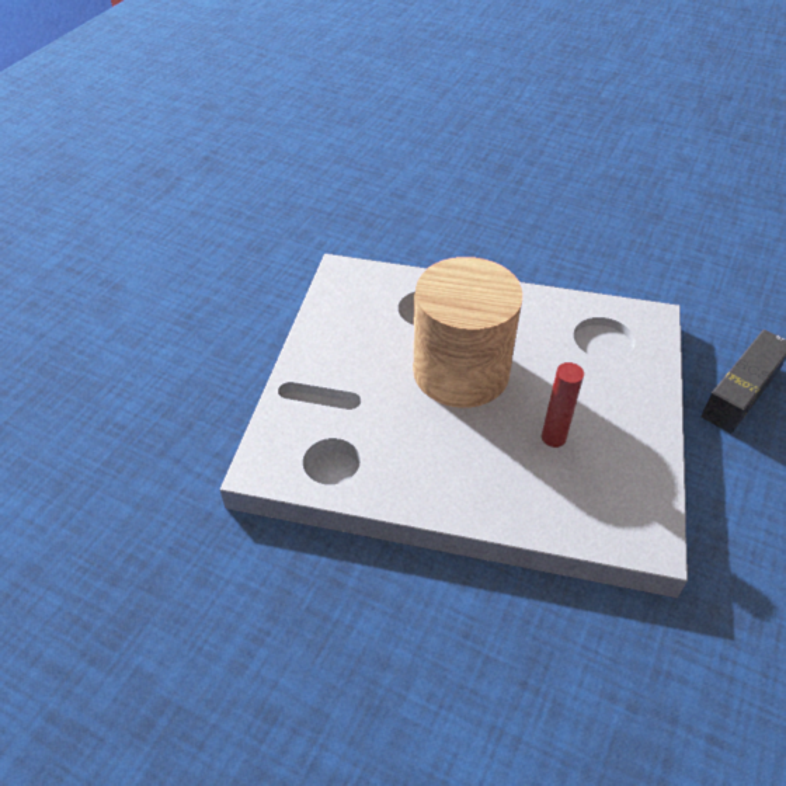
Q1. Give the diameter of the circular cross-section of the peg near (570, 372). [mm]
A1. 12 mm

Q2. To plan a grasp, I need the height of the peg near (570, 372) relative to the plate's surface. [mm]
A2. 45 mm

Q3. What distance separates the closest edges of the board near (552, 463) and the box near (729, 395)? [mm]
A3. 12 mm

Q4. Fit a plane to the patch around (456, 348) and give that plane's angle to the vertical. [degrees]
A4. 0°

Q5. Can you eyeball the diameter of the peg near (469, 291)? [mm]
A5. 48 mm

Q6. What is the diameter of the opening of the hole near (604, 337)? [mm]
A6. 32 mm

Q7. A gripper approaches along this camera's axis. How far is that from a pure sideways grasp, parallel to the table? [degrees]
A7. 49°

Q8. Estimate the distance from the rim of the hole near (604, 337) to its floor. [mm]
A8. 6 mm

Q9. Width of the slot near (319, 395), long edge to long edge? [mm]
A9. 11 mm

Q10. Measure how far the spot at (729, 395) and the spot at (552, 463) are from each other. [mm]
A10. 96 mm

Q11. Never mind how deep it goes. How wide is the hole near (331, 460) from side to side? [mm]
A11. 26 mm

